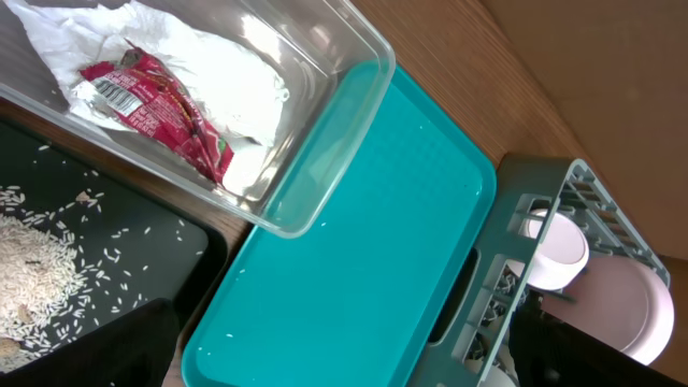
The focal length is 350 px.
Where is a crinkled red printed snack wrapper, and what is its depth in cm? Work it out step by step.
Pixel: (144, 95)
Endpoints: (145, 135), (179, 82)
Apparent size = sqrt((179 - 145)^2 + (135 - 82)^2) = 63 px
Actual size ≈ 4.9 cm
Distance = focal length * actual size / apparent size = 350 * 4.9 / 63 = 27.2 cm
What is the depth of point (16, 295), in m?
0.269
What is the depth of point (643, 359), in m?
0.437
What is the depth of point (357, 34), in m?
0.291
